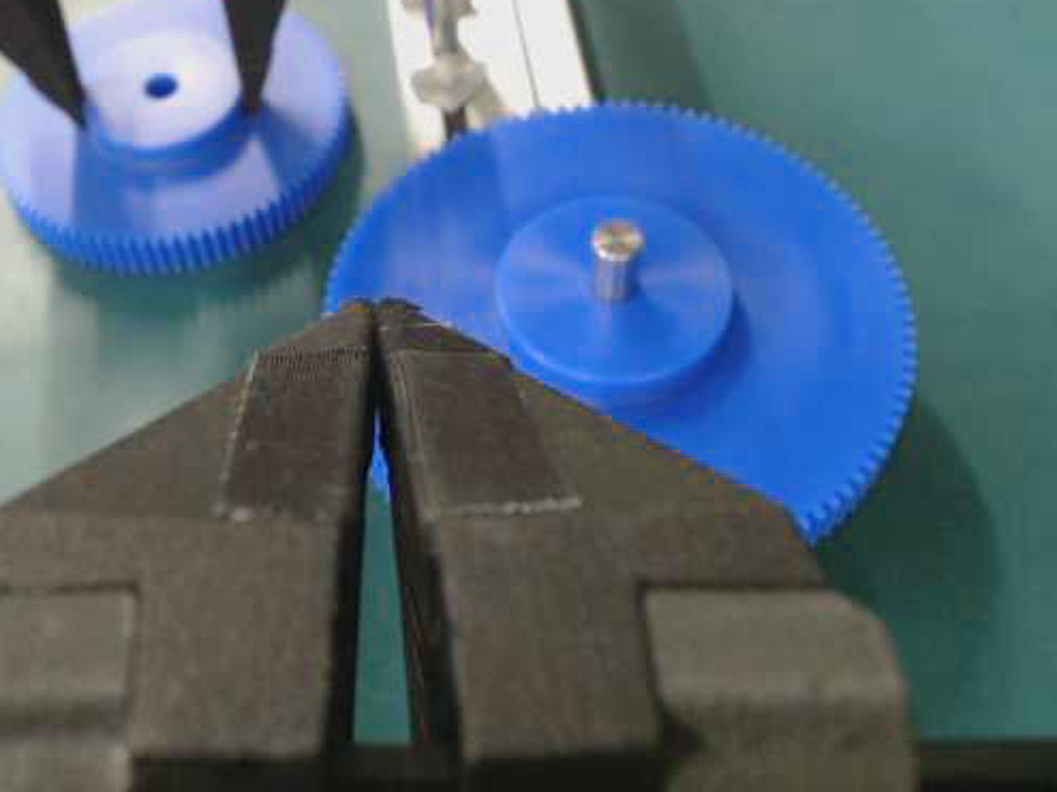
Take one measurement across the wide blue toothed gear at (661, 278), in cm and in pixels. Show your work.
Actual size ≈ 14.8 cm
Edge pixels: (420, 162), (910, 398)
Size in pixels = √((910 − 420)² + (398 − 162)²) = 544 px
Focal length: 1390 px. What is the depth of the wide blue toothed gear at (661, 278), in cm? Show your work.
Distance = focal length × actual size / size in pixels = 1390 × 14.8 / 544 = 37.8 cm
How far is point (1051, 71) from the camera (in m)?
0.47
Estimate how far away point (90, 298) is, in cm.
45.5
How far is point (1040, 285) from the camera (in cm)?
42.3
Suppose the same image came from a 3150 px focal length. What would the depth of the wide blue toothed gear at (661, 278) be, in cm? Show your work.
Distance = focal length × actual size / size in pixels = 3150 × 14.8 / 544 = 85.7 cm
